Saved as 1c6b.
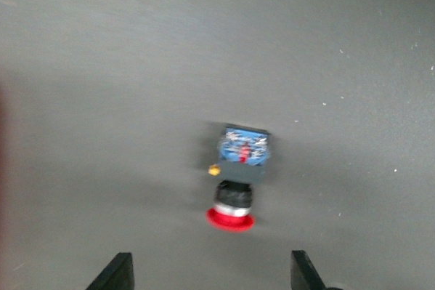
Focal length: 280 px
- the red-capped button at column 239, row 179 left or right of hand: right
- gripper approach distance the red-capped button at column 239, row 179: 46 millimetres
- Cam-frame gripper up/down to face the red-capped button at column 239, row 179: up
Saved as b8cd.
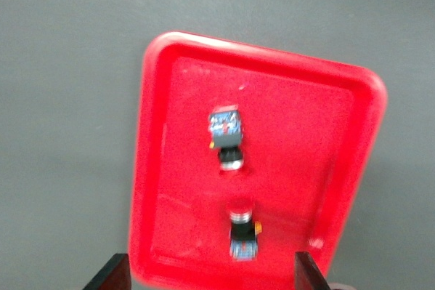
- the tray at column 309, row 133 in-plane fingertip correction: 106 millimetres to the right / 84 millimetres up
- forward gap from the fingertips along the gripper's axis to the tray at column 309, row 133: 187 millimetres
